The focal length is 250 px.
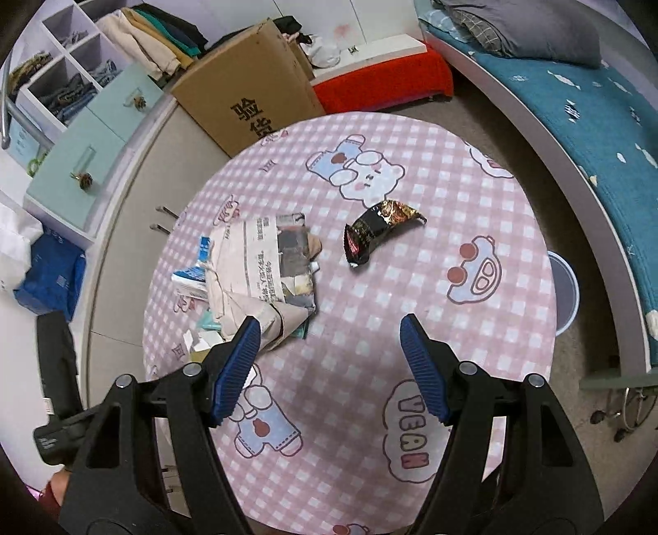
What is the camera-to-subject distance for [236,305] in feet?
0.760

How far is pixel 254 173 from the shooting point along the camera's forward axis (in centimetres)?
37.1

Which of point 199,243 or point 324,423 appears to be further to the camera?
point 199,243

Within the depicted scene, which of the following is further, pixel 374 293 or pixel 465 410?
pixel 374 293

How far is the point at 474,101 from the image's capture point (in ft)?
3.769

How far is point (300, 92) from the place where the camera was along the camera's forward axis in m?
0.859

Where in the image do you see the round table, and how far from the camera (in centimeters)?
(472, 214), 21.7 centimeters

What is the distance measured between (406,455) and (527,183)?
3.880 ft

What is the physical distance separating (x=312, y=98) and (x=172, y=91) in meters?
0.619

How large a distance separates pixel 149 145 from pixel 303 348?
0.841 metres

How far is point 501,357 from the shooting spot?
0.523ft

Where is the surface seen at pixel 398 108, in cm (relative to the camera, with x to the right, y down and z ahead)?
(41.1, -88.2, 133.0)

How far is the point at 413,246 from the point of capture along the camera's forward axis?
0.229 m

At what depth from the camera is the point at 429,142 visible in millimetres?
270

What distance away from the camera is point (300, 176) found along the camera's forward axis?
0.326 metres

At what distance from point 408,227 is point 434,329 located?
100mm

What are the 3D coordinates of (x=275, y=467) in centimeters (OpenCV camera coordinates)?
(-5.5, 21.3, 18.1)

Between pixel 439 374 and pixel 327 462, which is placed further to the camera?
pixel 327 462
